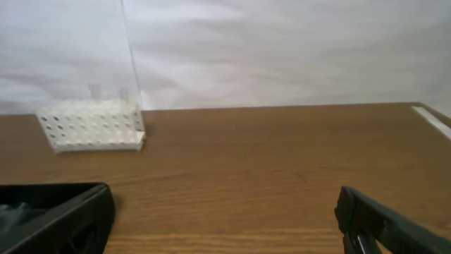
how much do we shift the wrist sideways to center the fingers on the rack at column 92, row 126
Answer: 27.8 cm left.
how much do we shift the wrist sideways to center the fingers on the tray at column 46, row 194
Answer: 27.2 cm left.
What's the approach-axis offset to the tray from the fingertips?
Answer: 14.0 cm.
